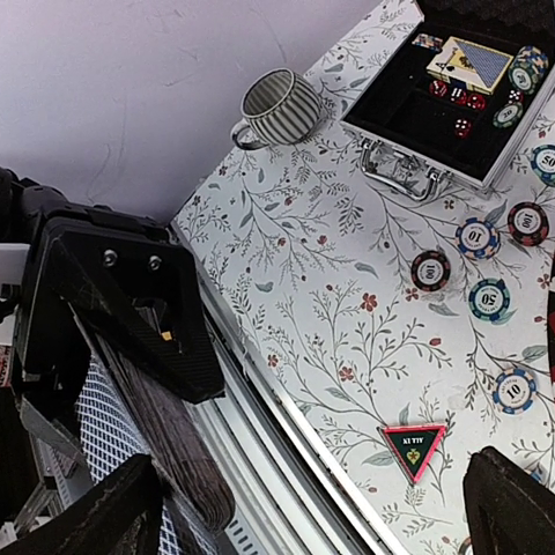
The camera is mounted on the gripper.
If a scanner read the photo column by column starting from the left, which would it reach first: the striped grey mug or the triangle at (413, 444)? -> The striped grey mug.
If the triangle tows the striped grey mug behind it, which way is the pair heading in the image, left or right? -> Right.
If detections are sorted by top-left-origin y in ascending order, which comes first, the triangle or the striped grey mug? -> The striped grey mug.
